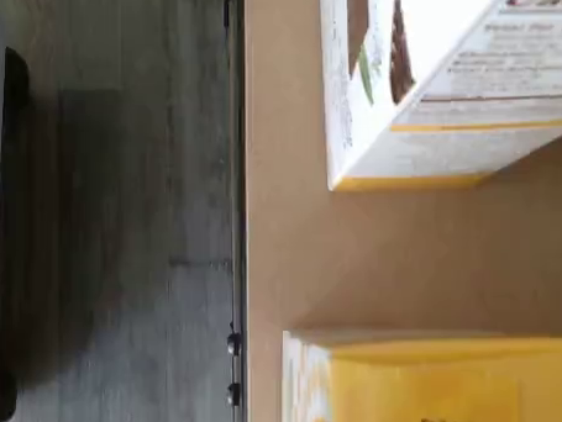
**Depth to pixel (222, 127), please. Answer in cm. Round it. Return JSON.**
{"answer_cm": 101}

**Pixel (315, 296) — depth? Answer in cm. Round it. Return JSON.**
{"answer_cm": 27}

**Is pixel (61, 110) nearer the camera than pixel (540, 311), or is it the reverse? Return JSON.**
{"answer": "pixel (540, 311)"}

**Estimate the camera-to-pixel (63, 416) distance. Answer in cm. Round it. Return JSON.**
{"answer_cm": 94}

